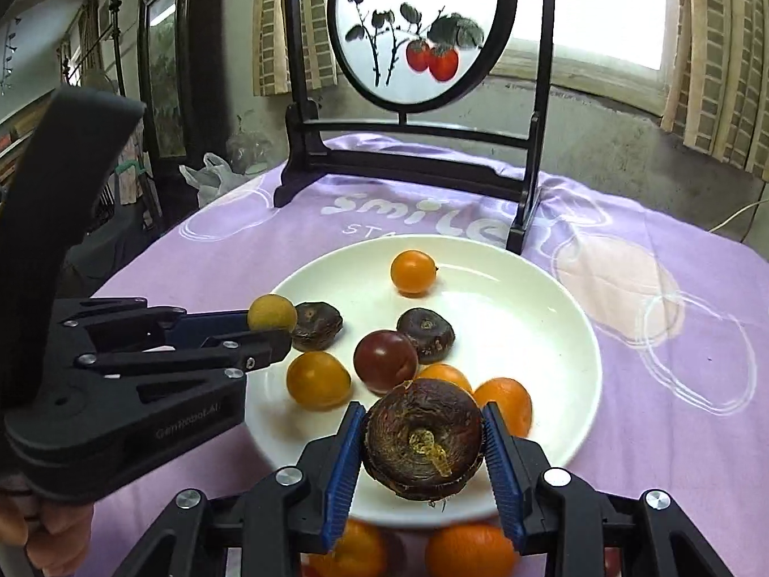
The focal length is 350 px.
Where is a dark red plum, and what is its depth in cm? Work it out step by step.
Position in the image: (386, 360)
Edge pixels: (357, 375), (412, 343)
Size in pixels = sqrt((412 - 357)**2 + (375 - 343)**2) = 64 px
True size ~ 4.0 cm
Depth = focal length * true size / size in pixels = 350 * 4.0 / 64 = 21.9 cm
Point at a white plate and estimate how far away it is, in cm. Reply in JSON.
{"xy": [536, 311], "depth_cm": 27.6}
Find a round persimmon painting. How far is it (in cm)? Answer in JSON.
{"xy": [417, 27], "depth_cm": 28.8}
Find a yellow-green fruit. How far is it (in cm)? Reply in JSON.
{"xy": [271, 312], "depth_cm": 17.4}
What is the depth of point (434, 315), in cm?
25.9
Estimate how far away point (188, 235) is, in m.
0.388
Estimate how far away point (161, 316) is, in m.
0.137
